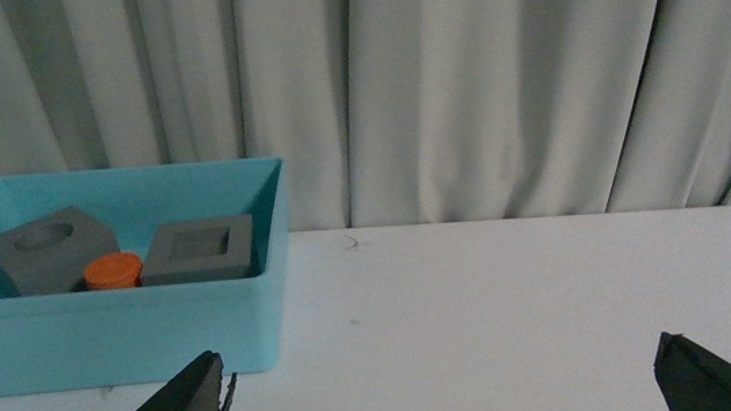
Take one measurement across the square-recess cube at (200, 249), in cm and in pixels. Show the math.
Physical size ≈ 8.9 cm
Edge pixels: (148, 255), (251, 245)
Size in pixels = √((251 − 148)² + (255 − 245)²) = 103 px
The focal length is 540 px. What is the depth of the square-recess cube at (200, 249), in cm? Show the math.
Depth = focal length × physical size ÷ size in pixels = 540 × 8.9 ÷ 103 = 46.7 cm
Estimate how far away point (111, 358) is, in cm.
42.9
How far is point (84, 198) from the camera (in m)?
0.587
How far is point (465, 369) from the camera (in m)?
0.456
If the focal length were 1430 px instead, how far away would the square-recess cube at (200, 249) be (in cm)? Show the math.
Depth = focal length × physical size ÷ size in pixels = 1430 × 8.9 ÷ 103 = 123.6 cm
